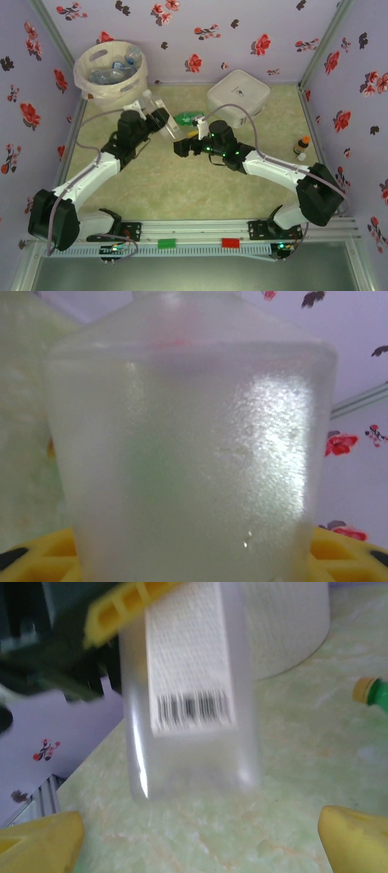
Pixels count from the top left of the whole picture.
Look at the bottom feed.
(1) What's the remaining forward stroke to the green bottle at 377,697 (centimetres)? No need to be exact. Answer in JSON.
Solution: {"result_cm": 17}
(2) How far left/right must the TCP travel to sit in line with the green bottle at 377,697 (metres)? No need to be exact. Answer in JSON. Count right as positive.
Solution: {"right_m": 0.19}
